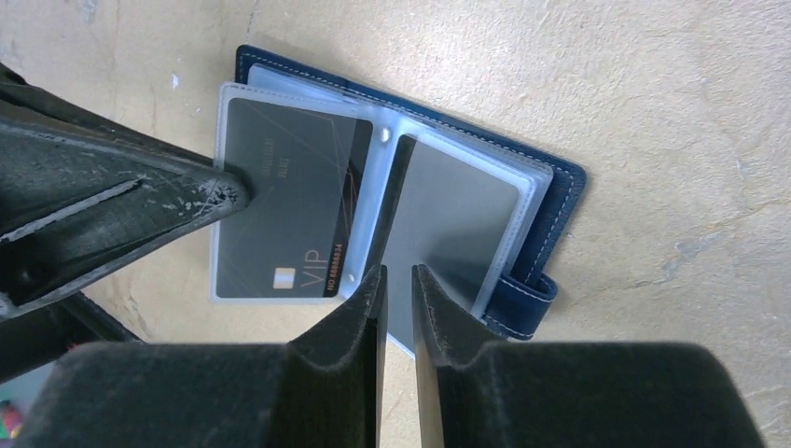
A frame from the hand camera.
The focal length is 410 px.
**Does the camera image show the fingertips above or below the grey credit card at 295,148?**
Below.

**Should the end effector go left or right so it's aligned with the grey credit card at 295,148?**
left

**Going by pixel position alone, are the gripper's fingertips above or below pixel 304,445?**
Above.

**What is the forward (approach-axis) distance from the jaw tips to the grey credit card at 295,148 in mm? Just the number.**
40

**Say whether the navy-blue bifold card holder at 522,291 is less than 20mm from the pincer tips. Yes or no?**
No.

